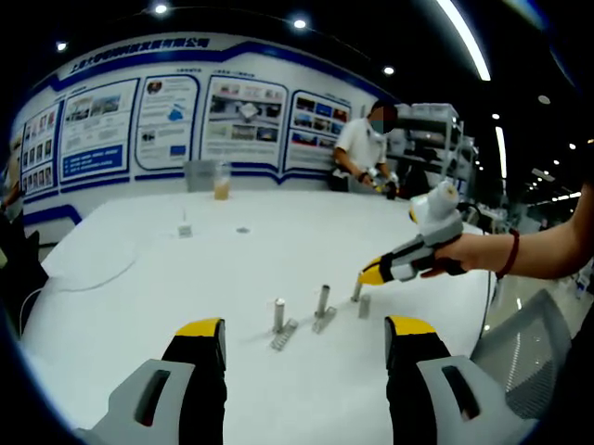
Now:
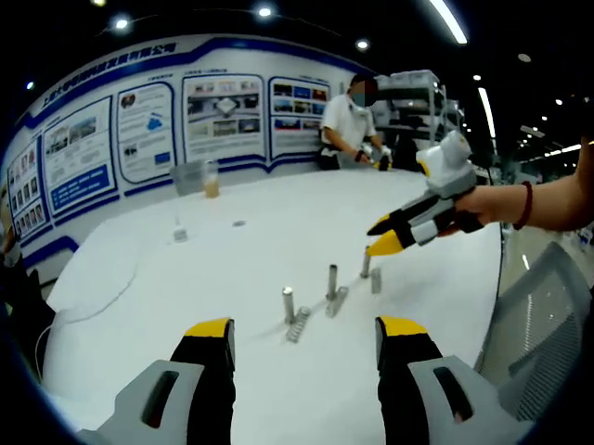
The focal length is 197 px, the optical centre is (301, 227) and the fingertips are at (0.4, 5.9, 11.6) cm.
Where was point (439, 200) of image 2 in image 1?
[423, 247]
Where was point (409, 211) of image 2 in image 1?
[398, 254]
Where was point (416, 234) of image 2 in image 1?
[395, 272]
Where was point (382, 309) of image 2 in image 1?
[367, 332]
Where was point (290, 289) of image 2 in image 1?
[282, 301]
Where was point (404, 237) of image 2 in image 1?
[385, 273]
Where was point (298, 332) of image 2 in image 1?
[283, 342]
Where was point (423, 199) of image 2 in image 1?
[412, 244]
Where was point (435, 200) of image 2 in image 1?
[420, 246]
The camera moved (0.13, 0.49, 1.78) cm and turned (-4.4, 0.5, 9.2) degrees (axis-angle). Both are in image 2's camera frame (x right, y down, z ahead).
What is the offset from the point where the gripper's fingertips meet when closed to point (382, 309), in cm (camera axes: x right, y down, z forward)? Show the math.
In image 1: (367, 332)
Lens distortion: too large to triangulate
Depth by eye ~ 25.0 cm
Right of the camera ~ 11.7 cm
Down from the camera ~ 11.9 cm
From the fingertips = (right, down, depth) - fingertips = (11.7, 11.9, 25.0) - (0.4, 5.9, 11.6) = (11.3, 6.0, 13.4) cm
Would the fingertips close on that exact spot? no
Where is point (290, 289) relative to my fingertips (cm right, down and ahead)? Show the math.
In image 1: (282, 301)
Lens distortion: small
Without the rotation = (282, 301) rotated by (4.4, -0.5, -9.2) degrees = (291, 286)
Shift in y = 286 - 289 = -3 px, too small to triangulate
Depth by eye ~ 22.1 cm
Right of the camera ~ -1.4 cm
Down from the camera ~ 7.3 cm
From the fingertips = (right, down, depth) - fingertips = (-1.4, 7.3, 22.1) - (0.4, 5.9, 11.6) = (-1.8, 1.4, 10.5) cm
Would the fingertips close on that exact spot? no
